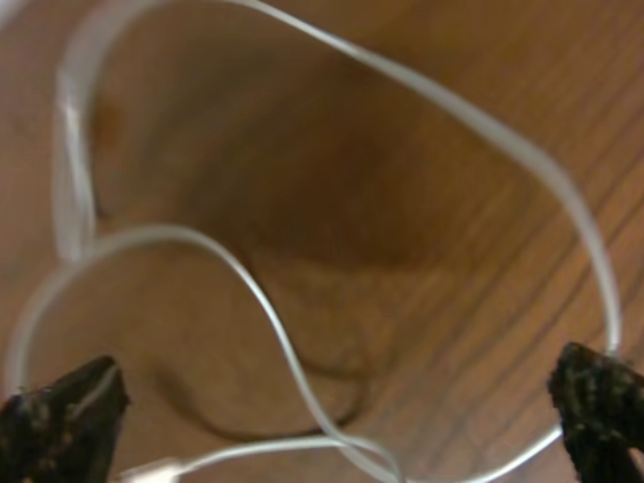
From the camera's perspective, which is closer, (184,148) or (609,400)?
(609,400)

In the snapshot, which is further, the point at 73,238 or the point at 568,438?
the point at 73,238

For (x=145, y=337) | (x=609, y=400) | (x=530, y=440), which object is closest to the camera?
(x=609, y=400)

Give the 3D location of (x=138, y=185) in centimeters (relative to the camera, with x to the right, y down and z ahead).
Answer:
(-8.2, -2.5, 19.6)

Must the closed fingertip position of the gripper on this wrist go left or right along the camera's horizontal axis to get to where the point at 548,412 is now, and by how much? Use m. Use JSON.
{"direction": "right", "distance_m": 0.046}

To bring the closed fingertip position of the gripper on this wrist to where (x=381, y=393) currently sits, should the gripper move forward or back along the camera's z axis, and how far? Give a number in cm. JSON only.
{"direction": "forward", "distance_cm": 7.7}

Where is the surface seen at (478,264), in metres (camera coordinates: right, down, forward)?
(0.063, 0.009, 0.174)

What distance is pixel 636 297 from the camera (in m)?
0.165

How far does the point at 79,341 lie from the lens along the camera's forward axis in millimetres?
190

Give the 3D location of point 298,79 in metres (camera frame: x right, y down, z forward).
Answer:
(-0.010, -0.072, 0.194)

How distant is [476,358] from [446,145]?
87 millimetres

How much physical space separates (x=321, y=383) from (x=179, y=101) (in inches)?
5.51

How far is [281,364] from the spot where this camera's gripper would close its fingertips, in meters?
0.086

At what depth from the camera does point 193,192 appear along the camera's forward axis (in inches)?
7.57

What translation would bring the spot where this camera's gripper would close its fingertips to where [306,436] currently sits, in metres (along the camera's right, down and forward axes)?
(-0.007, 0.043, 0.078)

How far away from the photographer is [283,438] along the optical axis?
174 millimetres

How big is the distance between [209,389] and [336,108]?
0.131 metres

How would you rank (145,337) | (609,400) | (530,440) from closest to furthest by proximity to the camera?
(609,400) < (530,440) < (145,337)

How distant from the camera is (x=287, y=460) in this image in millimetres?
173

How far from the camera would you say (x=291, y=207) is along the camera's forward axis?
0.610ft

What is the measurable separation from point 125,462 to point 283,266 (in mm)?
104

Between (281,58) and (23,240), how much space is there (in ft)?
0.474

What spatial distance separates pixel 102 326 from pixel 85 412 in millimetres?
118

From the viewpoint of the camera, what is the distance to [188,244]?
7.46 inches

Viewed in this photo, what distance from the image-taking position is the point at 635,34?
0.179 metres

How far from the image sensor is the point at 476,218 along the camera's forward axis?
176 mm

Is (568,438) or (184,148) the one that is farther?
(184,148)
